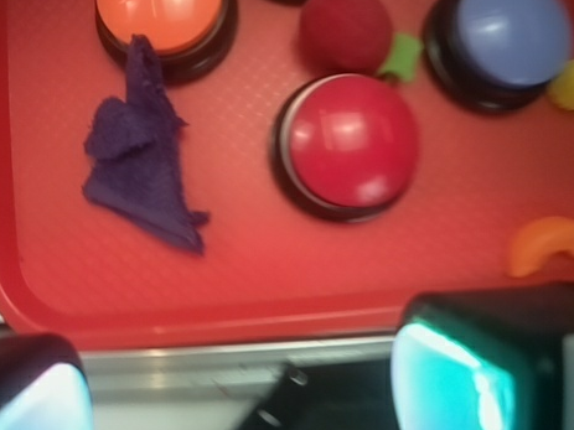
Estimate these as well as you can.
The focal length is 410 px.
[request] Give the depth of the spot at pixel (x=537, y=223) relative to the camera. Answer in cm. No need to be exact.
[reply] 26 cm from the camera.
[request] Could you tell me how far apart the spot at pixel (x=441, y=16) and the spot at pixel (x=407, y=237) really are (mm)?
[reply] Straight line: 135 mm.
